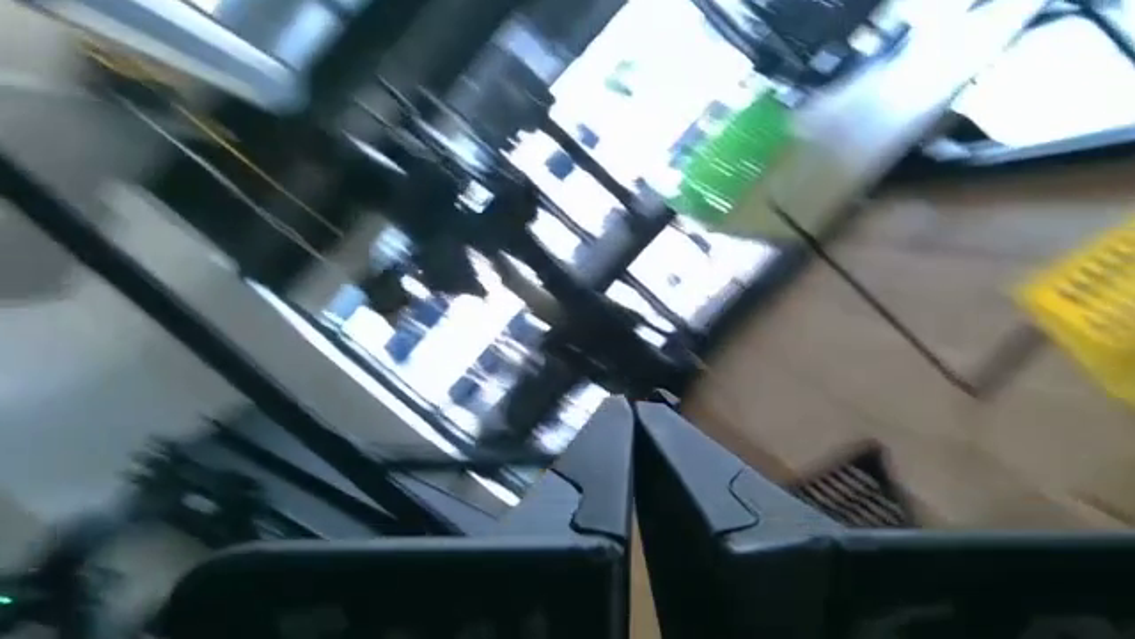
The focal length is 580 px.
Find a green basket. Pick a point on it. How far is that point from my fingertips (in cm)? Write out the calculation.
Where the fingertips would meet: at (635, 417), depth ≈ 10.9 cm
Green basket: at (735, 157), depth ≈ 59.7 cm
Forward = object depth - fingertip depth = 59.7 - 10.9 = 48.8 cm
Right of the fingertips ≈ 15.1 cm
Down from the fingertips ≈ -18.7 cm
Distance = sqrt(forward^2 + right^2 + down^2) = sqrt(48.8^2 + 15.1^2 + (-18.7)^2) = 54.4 cm
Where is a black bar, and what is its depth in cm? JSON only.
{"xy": [54, 215], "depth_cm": 73.0}
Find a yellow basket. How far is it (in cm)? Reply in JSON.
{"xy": [1077, 295], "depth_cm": 30.0}
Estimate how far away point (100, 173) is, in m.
2.75
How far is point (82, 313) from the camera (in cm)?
265.3
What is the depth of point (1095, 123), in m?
0.43
